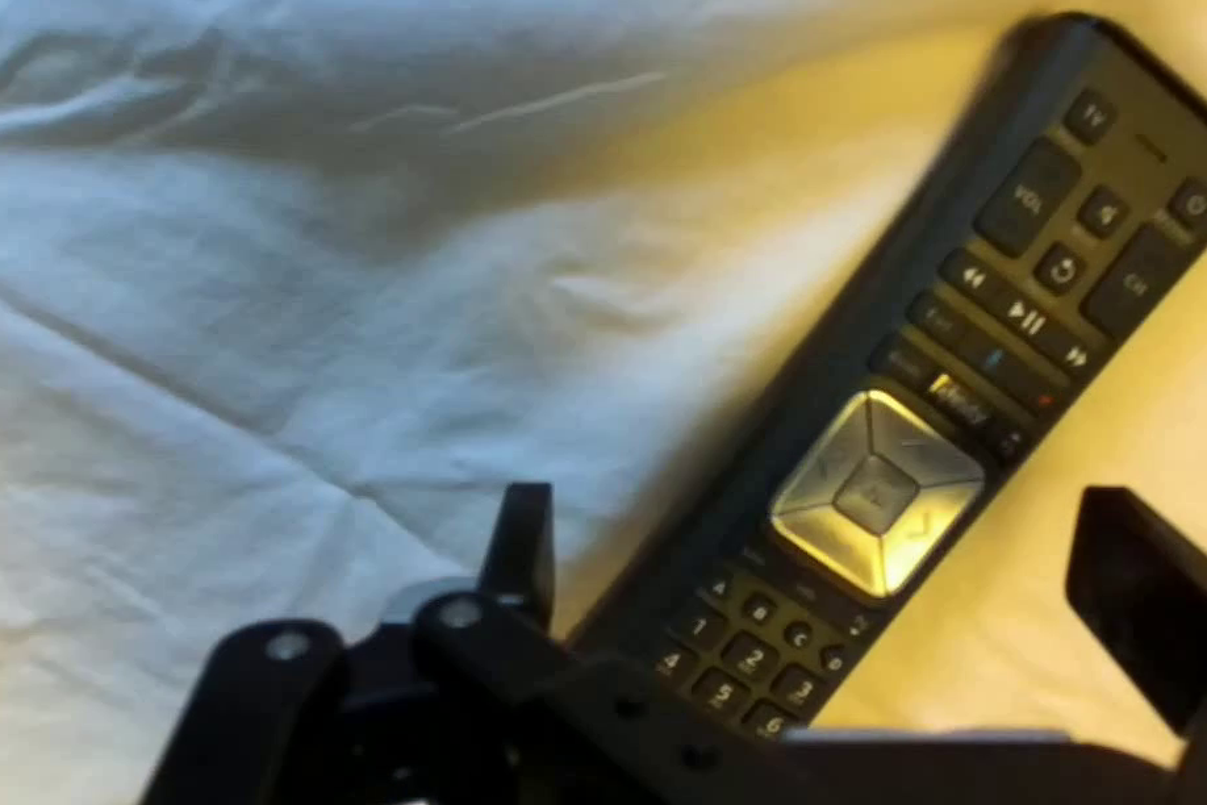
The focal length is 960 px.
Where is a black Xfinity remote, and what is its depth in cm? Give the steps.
Location: (1094, 176)
Edge pixels: (824, 317), (1010, 474)
Size in pixels = √((1010 - 824)² + (474 - 317)²) = 243 px
Actual size ≈ 4.9 cm
Distance from the camera = focal length × actual size / size in pixels = 960 × 4.9 / 243 = 19.4 cm
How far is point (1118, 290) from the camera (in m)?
0.191
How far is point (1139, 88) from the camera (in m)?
0.186
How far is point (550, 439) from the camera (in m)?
0.204
